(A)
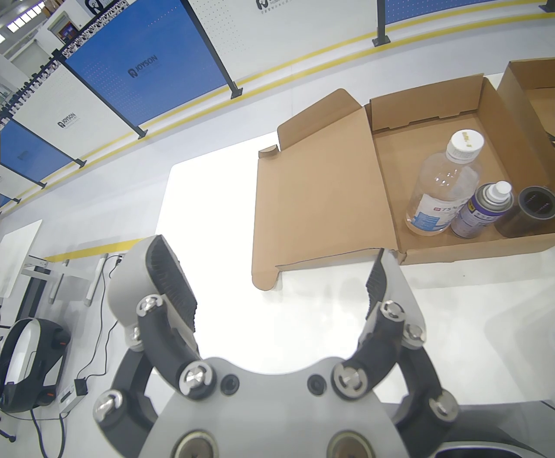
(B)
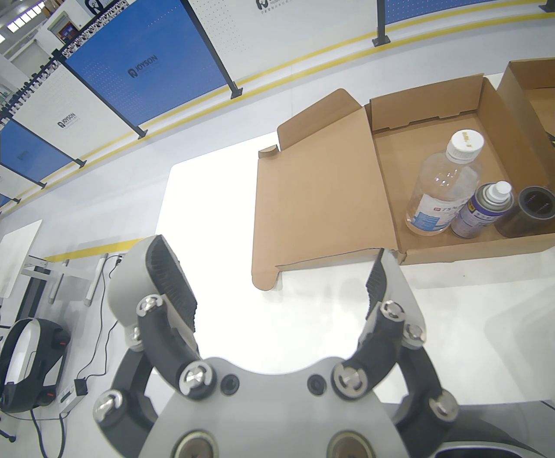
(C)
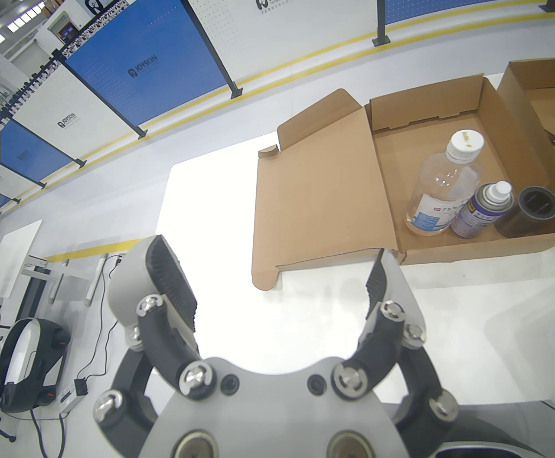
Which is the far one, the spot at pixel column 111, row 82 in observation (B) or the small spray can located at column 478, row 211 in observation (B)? I'd go with the spot at pixel column 111, row 82 in observation (B).
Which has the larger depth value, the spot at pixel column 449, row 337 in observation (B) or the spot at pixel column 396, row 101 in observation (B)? I'd go with the spot at pixel column 396, row 101 in observation (B).
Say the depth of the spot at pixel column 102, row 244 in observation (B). 80.9 inches or so.
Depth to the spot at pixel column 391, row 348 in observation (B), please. 2.8 inches or so.
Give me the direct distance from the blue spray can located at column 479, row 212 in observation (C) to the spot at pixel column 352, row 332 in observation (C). I get 9.7 inches.
